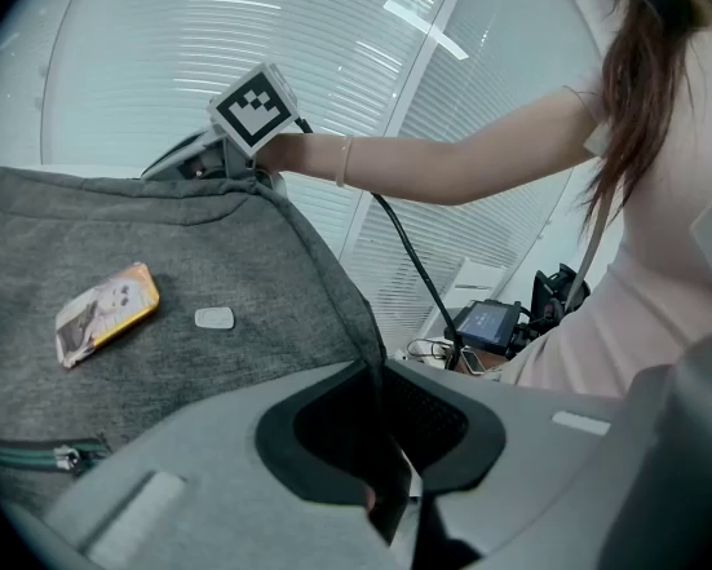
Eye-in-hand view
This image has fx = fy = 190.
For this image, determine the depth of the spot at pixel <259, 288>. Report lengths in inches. 4.9 inches
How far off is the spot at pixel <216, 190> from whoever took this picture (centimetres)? 16.4 centimetres
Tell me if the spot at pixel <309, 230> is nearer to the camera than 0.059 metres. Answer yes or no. no
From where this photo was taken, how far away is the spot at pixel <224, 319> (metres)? 0.108 metres
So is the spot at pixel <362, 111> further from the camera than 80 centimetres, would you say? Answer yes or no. no
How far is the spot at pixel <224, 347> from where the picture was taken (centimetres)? 9.9 centimetres
